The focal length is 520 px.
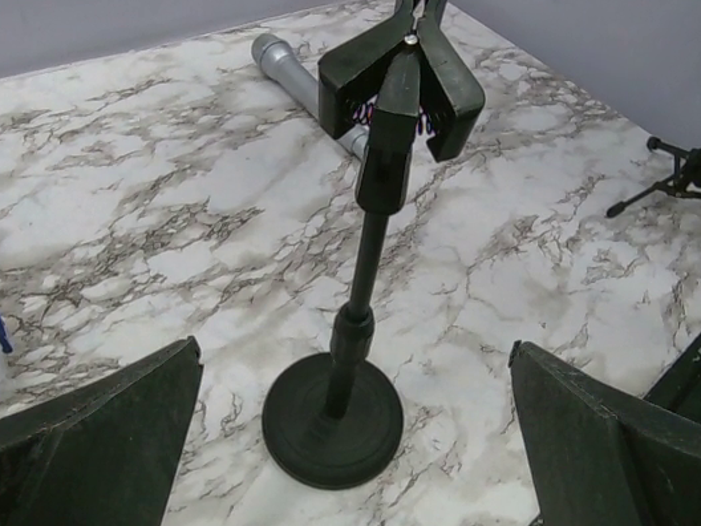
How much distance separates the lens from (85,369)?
411 millimetres

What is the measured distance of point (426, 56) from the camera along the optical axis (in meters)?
0.163

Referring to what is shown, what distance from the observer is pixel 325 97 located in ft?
0.534

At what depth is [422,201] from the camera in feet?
1.914

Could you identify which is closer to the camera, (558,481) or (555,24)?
(558,481)

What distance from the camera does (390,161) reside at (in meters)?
0.189

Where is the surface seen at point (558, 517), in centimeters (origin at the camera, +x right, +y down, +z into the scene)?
(4.5, 5.5, 10.7)

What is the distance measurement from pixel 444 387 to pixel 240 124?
393 mm

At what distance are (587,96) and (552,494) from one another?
2.634ft

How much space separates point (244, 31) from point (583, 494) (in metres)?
0.800

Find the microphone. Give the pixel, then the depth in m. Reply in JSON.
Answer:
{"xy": [287, 71], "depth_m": 0.659}

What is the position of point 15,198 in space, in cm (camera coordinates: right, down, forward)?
(-32.1, -6.1, 51.5)

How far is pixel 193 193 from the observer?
548mm

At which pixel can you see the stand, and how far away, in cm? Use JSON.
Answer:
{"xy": [336, 421], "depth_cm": 38.9}

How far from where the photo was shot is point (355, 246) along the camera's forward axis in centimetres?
52.9

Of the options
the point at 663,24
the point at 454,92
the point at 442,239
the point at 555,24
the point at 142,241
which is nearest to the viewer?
the point at 454,92

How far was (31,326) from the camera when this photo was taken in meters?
0.430

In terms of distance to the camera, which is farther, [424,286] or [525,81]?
[525,81]

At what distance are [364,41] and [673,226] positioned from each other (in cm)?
59.4

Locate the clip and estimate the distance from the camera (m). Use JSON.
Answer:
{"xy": [400, 85], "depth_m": 0.160}
